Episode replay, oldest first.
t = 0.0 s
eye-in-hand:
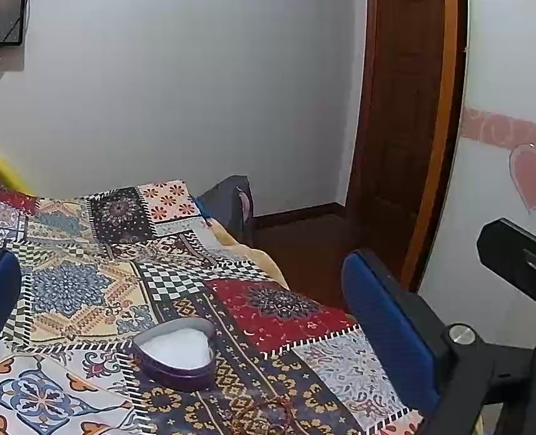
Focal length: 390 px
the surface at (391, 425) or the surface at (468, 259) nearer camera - the surface at (391, 425)
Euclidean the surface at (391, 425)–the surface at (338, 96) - 2.2 meters
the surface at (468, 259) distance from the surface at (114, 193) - 1.2 meters
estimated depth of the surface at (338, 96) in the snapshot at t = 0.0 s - 2.3 meters
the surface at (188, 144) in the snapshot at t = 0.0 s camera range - 1.8 meters
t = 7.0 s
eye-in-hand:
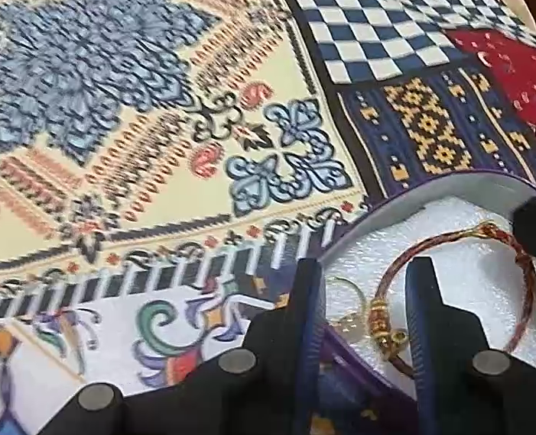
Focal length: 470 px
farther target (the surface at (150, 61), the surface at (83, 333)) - the surface at (150, 61)
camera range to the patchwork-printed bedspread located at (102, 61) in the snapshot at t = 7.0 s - 0.2 meters
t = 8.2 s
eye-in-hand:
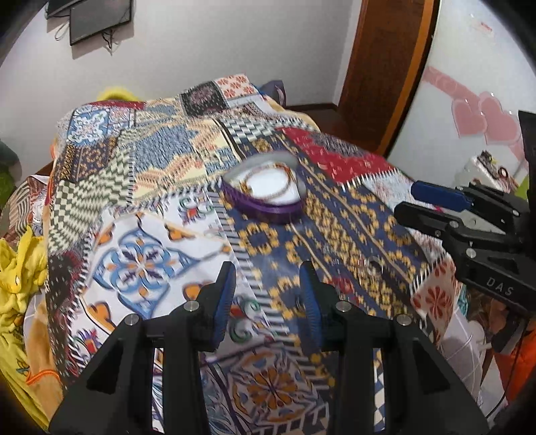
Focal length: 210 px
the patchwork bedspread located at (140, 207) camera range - 0.2 meters
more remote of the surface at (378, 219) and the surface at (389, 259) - the surface at (378, 219)
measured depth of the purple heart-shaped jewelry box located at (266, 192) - 0.2 meters
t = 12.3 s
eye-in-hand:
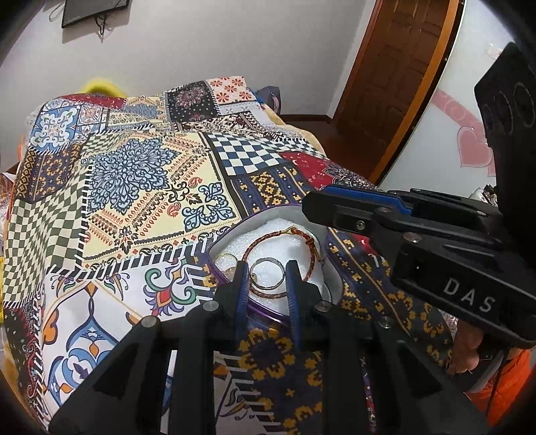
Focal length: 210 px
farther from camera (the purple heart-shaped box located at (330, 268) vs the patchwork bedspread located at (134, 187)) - the patchwork bedspread
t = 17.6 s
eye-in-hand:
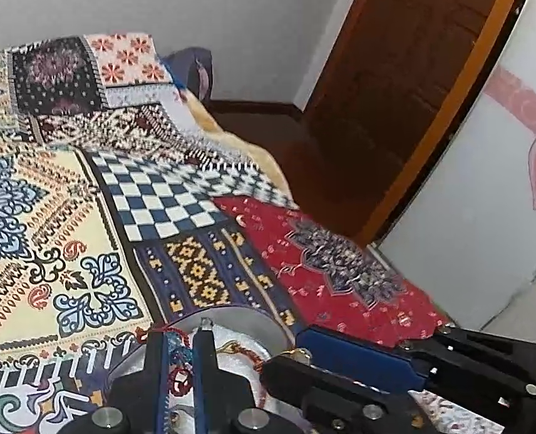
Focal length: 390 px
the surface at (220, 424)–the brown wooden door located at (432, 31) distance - 1.9 meters
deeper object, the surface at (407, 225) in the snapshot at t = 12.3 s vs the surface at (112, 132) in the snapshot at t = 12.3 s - the surface at (112, 132) in the snapshot at t = 12.3 s
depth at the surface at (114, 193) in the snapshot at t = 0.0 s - 1.0 meters
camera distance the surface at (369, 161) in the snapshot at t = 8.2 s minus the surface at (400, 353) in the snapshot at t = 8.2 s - 0.3 meters
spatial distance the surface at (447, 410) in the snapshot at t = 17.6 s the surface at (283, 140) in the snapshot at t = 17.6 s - 1.9 meters
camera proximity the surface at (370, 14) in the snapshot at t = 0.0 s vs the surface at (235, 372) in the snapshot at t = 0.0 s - the surface at (235, 372) in the snapshot at t = 0.0 s
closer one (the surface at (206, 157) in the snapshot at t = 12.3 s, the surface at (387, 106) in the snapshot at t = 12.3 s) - the surface at (206, 157) in the snapshot at t = 12.3 s
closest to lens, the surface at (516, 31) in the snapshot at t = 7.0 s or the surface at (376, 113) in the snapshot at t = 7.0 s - the surface at (376, 113) in the snapshot at t = 7.0 s
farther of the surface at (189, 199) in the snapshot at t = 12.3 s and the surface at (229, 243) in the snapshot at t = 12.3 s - the surface at (189, 199) in the snapshot at t = 12.3 s
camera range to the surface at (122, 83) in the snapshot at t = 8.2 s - 0.8 meters
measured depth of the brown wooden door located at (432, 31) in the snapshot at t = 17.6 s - 1.5 meters
